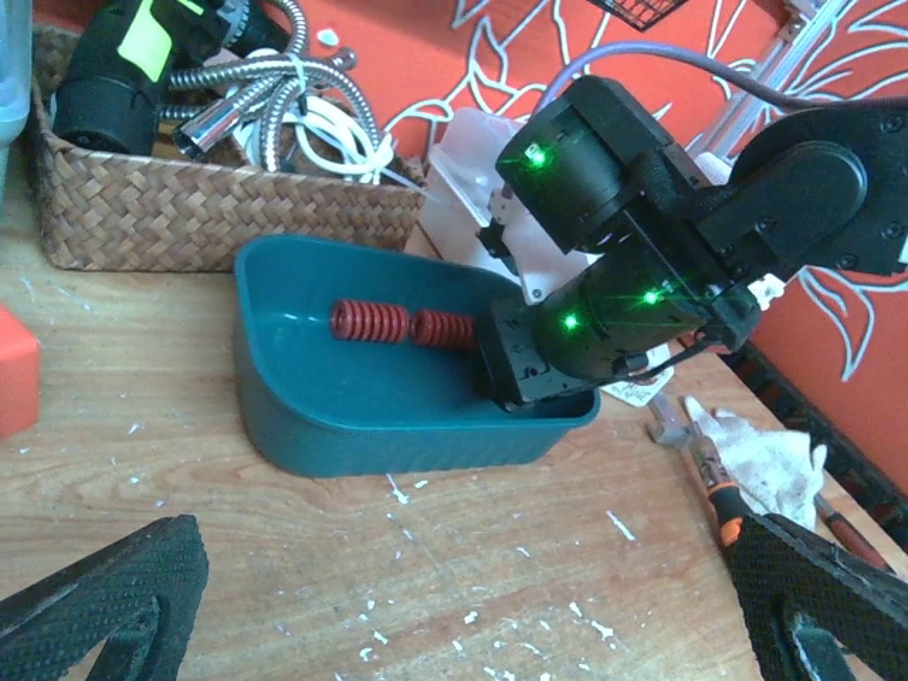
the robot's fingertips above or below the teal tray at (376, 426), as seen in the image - below
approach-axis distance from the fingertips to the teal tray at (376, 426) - 16.4cm
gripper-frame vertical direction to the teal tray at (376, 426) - down
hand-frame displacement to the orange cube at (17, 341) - left 18.8cm, down 2.4cm, forward 13.3cm
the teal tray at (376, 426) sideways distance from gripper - left 4.7cm
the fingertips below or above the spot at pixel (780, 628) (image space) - above
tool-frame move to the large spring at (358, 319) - left 8.0cm, down 8.3cm, forward 29.7cm
